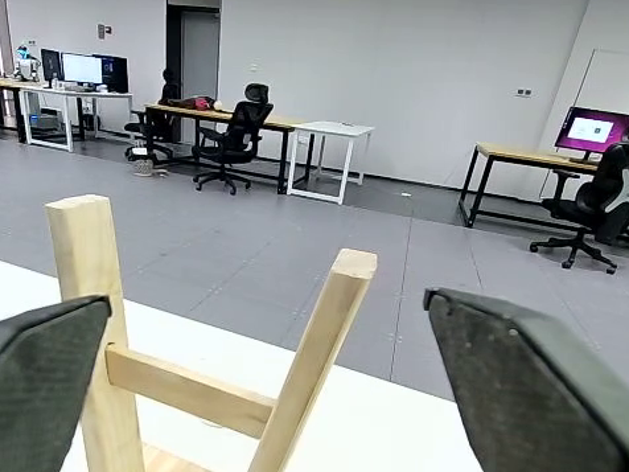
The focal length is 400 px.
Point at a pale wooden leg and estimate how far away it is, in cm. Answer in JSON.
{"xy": [352, 273], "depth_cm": 15.1}
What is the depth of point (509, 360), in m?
0.069
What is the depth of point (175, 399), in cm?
21.0
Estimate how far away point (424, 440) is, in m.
0.372
